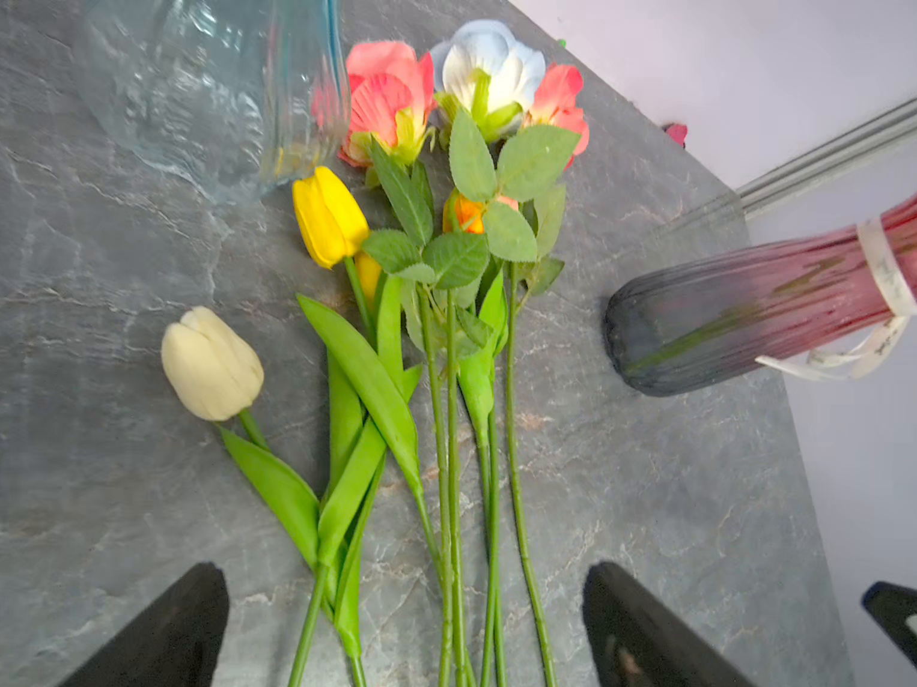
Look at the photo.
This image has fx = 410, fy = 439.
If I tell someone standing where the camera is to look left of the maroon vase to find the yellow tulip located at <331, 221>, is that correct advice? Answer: Yes.
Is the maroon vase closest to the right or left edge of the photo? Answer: Right.
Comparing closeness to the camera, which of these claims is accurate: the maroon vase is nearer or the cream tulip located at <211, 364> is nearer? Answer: The cream tulip is nearer.
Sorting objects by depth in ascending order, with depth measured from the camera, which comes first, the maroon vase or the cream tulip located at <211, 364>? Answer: The cream tulip.
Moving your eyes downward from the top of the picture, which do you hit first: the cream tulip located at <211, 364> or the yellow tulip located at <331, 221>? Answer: The yellow tulip.
